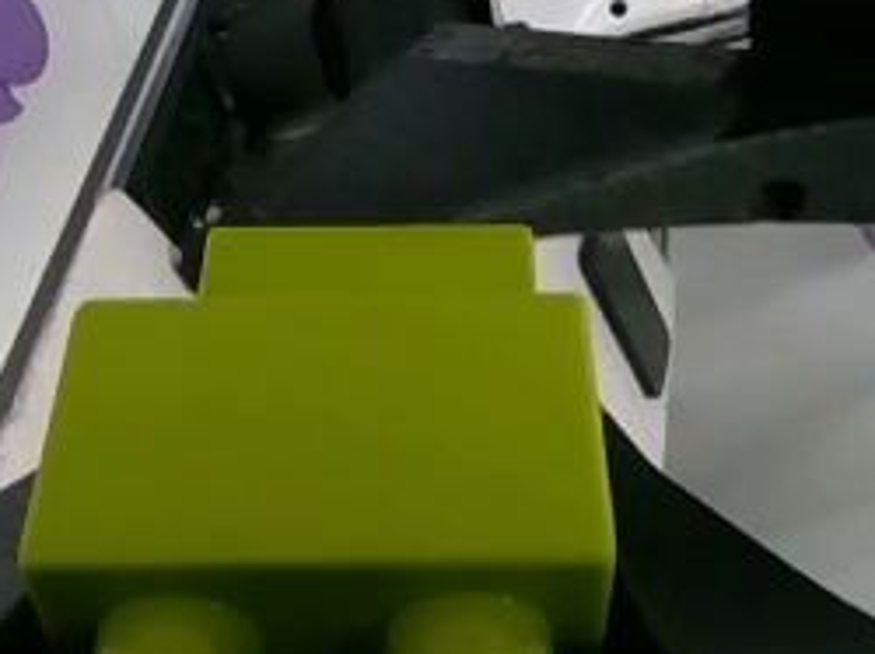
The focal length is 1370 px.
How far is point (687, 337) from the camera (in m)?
1.375
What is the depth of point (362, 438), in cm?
7.4
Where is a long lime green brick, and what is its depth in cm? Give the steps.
Pixel: (320, 498)
Edge pixels: (35, 494), (605, 482)
Span in pixels = √((605 − 35)² + (494 − 482)²) = 570 px
Physical span ≈ 3.1 cm
Depth = focal length × physical span / span in pixels = 1370 × 3.1 / 570 = 7.5 cm
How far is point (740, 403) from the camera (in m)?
1.453
